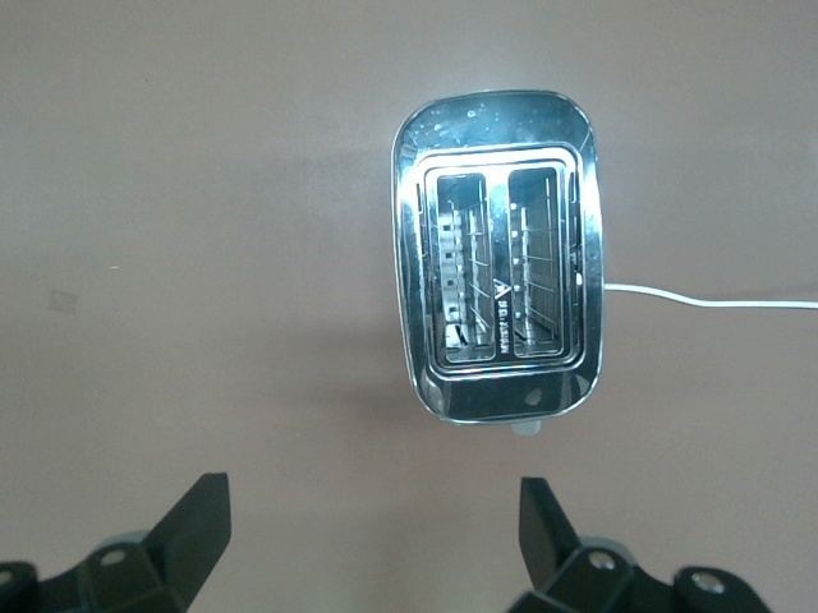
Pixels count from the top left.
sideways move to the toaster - 78 millimeters to the right
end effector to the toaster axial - 215 millimeters
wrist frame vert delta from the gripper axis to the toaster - 75 millimeters up
